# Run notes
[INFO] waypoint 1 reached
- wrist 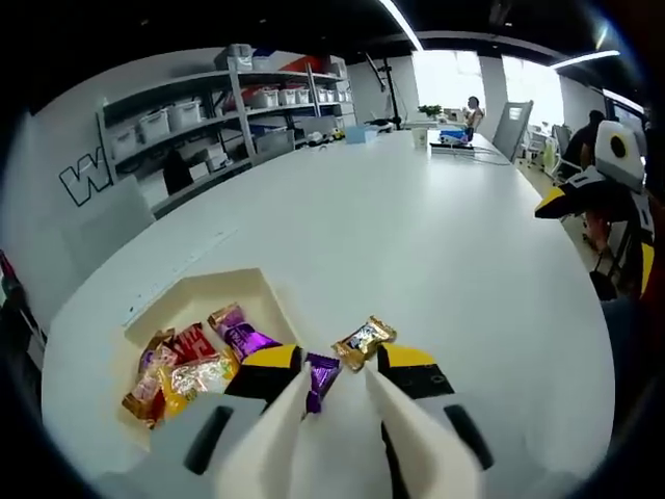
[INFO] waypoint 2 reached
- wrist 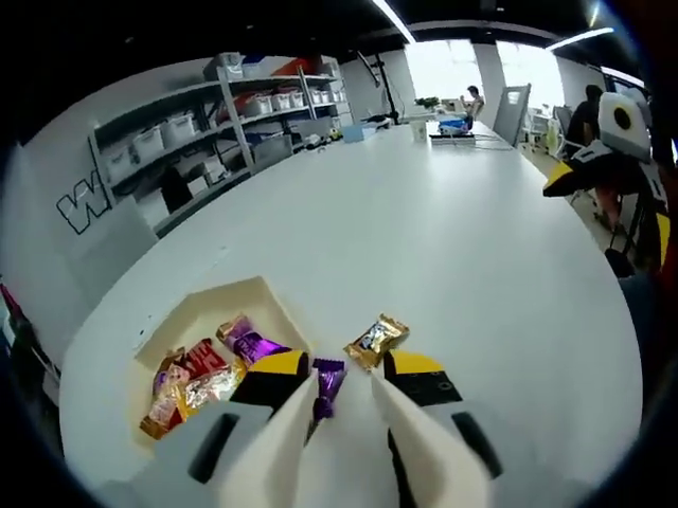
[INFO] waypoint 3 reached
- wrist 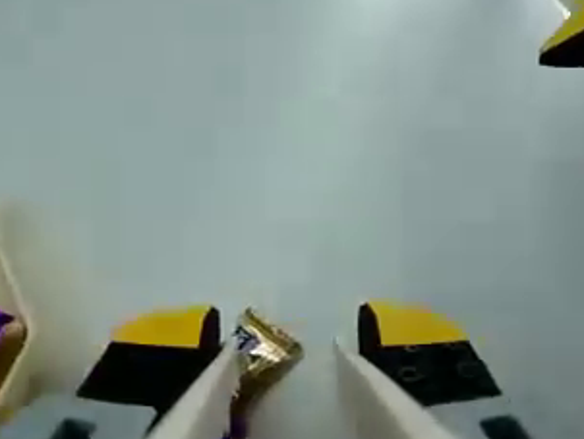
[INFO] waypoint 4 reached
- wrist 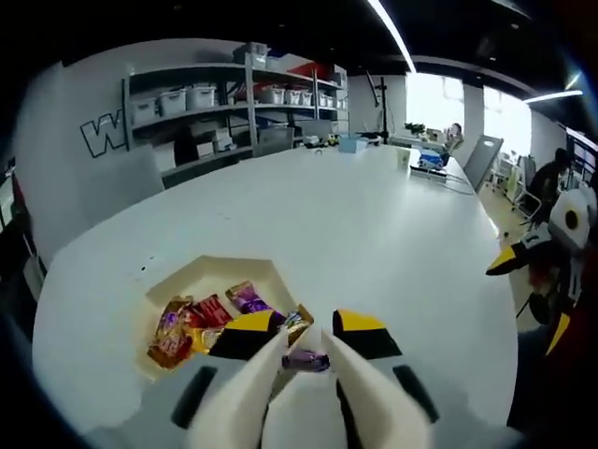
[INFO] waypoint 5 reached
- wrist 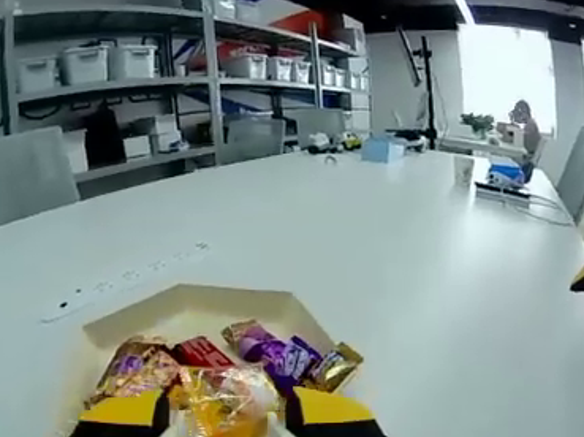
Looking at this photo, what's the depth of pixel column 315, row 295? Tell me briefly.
Maybe 359 millimetres.

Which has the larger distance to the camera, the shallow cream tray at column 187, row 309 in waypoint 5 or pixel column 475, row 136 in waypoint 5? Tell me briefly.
Farther: pixel column 475, row 136 in waypoint 5

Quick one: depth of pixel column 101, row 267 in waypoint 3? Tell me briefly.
It's about 179 millimetres away.

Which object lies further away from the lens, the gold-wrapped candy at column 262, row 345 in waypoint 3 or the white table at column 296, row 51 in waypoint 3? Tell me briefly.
That would be the white table.

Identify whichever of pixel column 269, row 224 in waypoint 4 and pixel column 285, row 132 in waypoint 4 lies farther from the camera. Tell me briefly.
The more distant is pixel column 285, row 132 in waypoint 4.

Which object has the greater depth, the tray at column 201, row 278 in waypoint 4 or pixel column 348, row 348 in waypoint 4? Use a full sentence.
The tray at column 201, row 278 in waypoint 4 sits farther back.

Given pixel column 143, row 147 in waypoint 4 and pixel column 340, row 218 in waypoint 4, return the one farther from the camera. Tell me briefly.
It would be pixel column 143, row 147 in waypoint 4.

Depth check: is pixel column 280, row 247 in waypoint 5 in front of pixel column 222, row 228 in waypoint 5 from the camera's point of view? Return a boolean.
True

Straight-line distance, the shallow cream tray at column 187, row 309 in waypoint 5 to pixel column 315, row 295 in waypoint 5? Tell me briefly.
Approximately 139 millimetres.

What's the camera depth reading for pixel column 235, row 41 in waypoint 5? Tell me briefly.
It's roughly 3111 millimetres from the lens.

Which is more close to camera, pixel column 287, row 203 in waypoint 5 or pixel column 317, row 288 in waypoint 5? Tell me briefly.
The nearer one is pixel column 317, row 288 in waypoint 5.

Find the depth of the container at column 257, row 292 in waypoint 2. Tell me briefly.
It's about 206 millimetres away.

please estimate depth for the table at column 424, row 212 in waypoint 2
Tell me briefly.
296 millimetres from the camera.

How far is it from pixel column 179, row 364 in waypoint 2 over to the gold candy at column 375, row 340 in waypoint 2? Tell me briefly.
Roughly 174 millimetres in a straight line.

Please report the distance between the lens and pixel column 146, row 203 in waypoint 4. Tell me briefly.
It's about 630 millimetres away.

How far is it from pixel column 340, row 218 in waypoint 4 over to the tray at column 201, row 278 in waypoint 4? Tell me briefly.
Around 295 millimetres.

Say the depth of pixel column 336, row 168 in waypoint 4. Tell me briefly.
I'd say 810 millimetres.

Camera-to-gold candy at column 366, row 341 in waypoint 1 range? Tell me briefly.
Around 151 millimetres.

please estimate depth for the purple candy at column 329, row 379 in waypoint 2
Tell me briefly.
129 millimetres.

